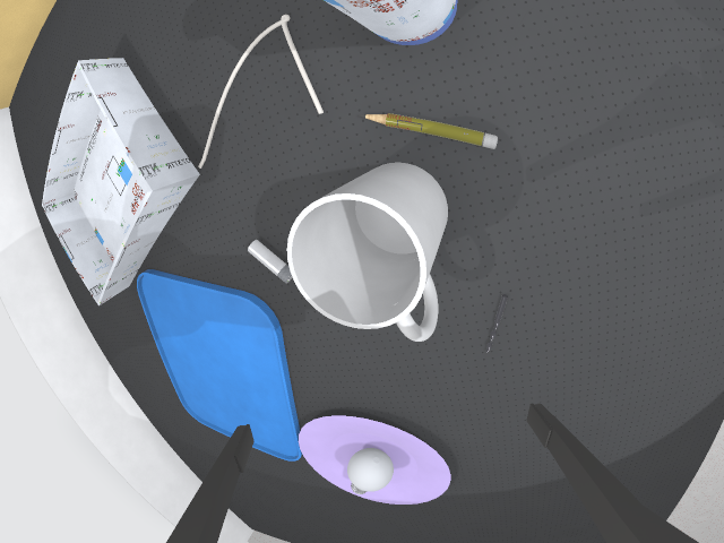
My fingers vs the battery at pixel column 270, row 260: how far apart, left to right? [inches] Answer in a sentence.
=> I need to move sideways to line up with the battery at pixel column 270, row 260, and the move is 3.6 inches left.
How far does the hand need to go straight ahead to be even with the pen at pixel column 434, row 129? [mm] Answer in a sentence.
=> The along-axis distance from the fingertips to the pen at pixel column 434, row 129 works out to 141 millimeters.
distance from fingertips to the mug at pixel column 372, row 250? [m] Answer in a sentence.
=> From the end effector fingertips to the mug at pixel column 372, row 250 it is 0.175 meters.
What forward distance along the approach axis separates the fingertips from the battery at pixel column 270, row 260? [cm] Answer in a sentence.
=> In the pointing direction, the distance still to close between the jaws and the battery at pixel column 270, row 260 is 21.3 centimeters.
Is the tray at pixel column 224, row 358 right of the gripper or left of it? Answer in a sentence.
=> With respect to the fingers, the tray at pixel column 224, row 358 is located on the left.
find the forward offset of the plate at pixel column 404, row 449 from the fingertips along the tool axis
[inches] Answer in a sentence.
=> Along where the gripper points, the separation between its tips and the plate at pixel column 404, row 449 is 8.9 inches.
